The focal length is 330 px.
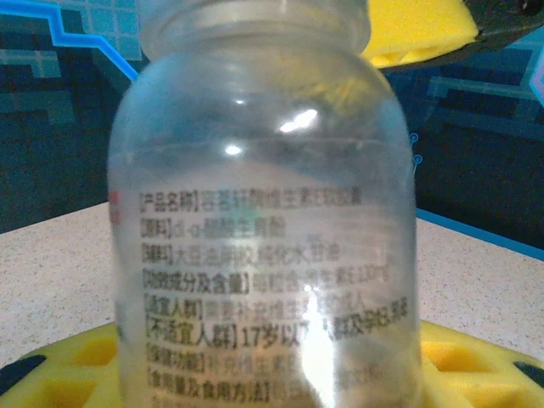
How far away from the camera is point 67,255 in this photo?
43.1 centimetres

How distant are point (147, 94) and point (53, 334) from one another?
35.7cm

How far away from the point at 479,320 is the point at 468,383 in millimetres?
402

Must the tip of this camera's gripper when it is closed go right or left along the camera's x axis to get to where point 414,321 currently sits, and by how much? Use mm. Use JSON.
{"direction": "right", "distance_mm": 23}

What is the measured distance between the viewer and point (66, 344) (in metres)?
0.065

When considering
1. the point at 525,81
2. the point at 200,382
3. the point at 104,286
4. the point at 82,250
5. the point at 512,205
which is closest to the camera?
the point at 200,382

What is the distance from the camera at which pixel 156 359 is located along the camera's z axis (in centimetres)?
4.8

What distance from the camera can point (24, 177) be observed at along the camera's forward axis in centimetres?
46.4

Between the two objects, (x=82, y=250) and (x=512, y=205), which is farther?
(x=512, y=205)

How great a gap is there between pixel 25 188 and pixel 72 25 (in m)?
0.238

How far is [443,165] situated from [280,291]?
659 mm

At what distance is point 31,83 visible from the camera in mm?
439

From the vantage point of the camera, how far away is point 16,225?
0.474m

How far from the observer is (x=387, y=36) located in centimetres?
8.6

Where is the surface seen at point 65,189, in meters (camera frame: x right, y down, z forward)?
(-0.324, -0.023, 0.513)

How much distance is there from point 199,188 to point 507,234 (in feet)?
2.257

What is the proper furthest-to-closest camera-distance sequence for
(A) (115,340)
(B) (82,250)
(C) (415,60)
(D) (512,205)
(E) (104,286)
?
(D) (512,205), (B) (82,250), (E) (104,286), (C) (415,60), (A) (115,340)

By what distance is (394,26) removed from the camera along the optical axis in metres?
0.086

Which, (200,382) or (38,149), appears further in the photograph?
(38,149)

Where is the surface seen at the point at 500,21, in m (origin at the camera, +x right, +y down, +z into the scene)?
(0.062, -0.050, 0.089)

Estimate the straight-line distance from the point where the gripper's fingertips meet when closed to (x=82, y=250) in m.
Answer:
0.435

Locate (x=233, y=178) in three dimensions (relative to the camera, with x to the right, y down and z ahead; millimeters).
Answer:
(-6, -4, 48)

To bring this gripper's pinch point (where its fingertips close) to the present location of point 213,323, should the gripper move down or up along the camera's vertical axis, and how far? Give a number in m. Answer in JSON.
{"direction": "up", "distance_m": 0.018}

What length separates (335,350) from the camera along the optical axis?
4.6cm

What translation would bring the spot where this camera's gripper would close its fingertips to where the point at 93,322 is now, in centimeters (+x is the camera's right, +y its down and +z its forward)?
(-18.4, 8.8, 24.3)

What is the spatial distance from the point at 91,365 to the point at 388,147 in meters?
0.069

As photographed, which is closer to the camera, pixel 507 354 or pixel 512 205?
pixel 507 354
